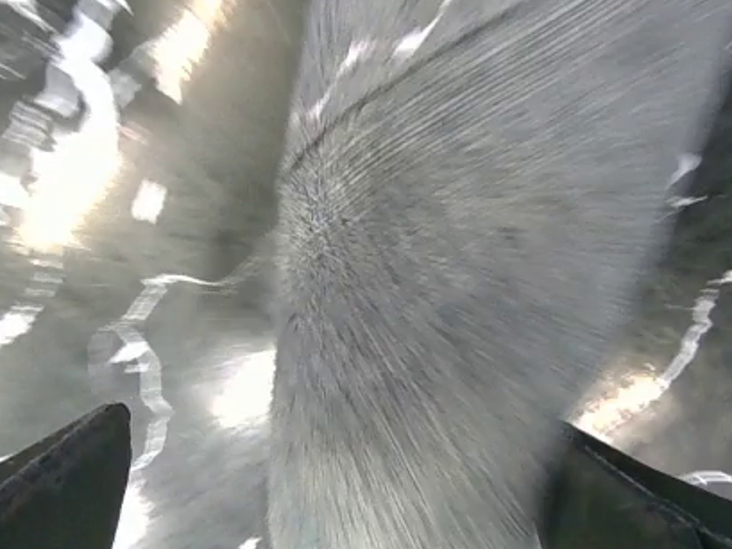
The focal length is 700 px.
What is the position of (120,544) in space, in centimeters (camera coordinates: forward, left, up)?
(20.2, 7.4, -8.2)

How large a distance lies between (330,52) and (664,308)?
9.5cm

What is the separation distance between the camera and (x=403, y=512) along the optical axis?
144mm

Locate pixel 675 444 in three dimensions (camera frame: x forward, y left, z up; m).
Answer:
(0.174, -0.076, -0.042)

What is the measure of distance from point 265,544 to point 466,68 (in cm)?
13.9

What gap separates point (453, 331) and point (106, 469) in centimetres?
7.3

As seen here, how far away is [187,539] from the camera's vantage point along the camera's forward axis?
19.9cm

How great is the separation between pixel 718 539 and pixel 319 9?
0.12 meters

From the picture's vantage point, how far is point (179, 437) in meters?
0.19

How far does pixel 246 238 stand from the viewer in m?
0.17

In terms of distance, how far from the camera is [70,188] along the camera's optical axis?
0.17m

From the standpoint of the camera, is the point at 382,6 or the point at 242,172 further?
the point at 242,172

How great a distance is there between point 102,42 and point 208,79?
26 mm

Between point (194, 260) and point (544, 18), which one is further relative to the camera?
point (194, 260)

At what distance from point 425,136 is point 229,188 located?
0.05m

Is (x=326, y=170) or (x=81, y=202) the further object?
(x=81, y=202)

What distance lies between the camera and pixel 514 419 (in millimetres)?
138

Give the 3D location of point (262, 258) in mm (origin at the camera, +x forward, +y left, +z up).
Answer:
(171, 25, 4)

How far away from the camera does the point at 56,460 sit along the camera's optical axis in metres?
0.11

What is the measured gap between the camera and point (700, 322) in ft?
0.54

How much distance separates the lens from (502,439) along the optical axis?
0.454 ft
